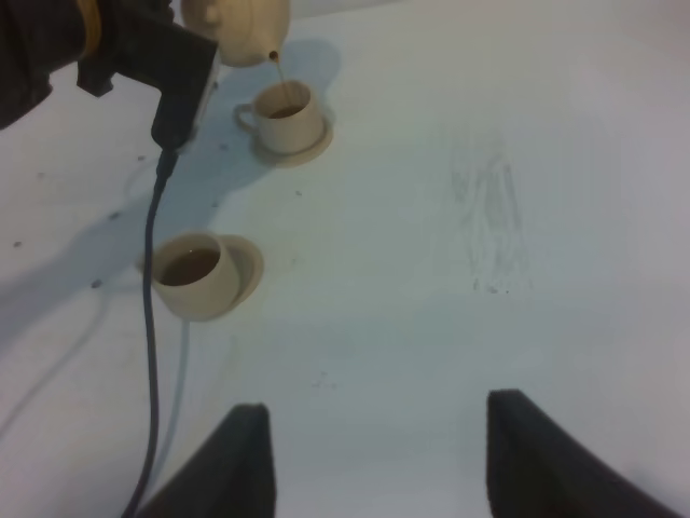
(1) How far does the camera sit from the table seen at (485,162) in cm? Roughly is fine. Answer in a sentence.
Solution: The table seen at (485,162) sits about 49 cm away.
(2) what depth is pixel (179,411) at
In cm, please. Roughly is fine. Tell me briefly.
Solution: About 39 cm.
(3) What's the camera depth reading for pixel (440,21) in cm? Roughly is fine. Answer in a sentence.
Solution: It's 62 cm away.
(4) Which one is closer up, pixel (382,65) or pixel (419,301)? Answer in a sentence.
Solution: Pixel (419,301) is closer to the camera.
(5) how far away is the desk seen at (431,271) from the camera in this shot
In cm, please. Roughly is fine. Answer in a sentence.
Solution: That's 43 cm.
